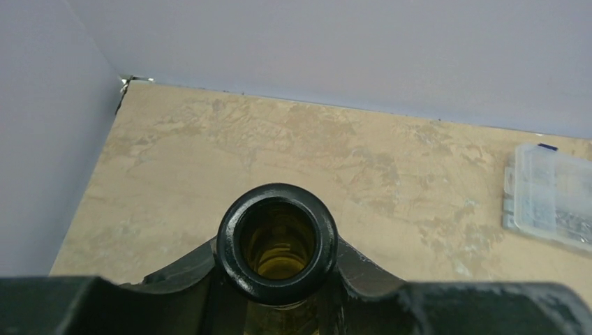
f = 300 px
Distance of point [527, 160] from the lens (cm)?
approximately 43.9 centimetres

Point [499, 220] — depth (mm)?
approximately 442 millimetres

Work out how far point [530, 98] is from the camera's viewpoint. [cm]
approximately 45.4 centimetres

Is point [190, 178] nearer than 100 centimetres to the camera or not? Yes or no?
yes

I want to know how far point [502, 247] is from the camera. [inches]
approximately 16.8 inches

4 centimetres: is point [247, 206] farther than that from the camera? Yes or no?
yes

